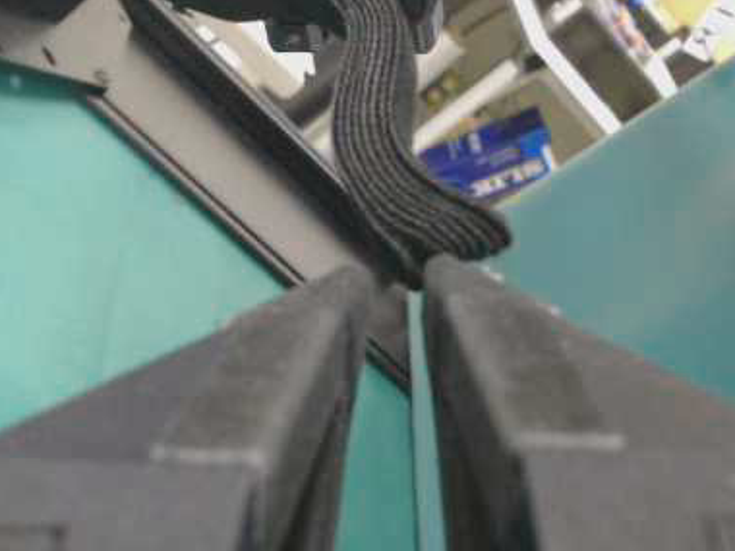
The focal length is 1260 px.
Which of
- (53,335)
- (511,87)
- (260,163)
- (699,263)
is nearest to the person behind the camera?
(53,335)

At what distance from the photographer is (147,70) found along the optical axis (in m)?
0.838

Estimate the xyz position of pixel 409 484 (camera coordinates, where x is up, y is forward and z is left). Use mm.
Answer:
(-127, 766, -25)

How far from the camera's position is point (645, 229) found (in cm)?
77.7

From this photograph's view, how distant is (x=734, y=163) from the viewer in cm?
75.8

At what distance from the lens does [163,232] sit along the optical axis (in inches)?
28.34

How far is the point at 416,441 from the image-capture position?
0.793m

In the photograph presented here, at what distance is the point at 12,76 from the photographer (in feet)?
2.274

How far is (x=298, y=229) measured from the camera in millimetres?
864

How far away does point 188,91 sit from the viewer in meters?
0.868

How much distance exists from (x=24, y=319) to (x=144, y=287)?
105mm

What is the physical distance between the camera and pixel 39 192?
64.5cm

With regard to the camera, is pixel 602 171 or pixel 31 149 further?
pixel 602 171

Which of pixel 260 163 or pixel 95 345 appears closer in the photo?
pixel 95 345

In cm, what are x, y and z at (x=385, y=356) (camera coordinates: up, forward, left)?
(-5.4, 83.9, -1.2)

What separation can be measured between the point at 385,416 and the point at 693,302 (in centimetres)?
21.0

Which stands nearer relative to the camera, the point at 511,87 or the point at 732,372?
the point at 732,372

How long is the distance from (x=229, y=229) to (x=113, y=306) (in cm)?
16.6

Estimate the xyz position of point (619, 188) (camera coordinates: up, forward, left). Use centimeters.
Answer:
(5.8, 82.9, -16.7)

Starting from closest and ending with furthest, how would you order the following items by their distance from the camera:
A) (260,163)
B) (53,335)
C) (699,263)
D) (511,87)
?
(53,335)
(699,263)
(260,163)
(511,87)

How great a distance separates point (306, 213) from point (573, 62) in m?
1.730

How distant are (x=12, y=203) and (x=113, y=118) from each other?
149mm

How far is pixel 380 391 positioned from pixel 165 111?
0.752 feet
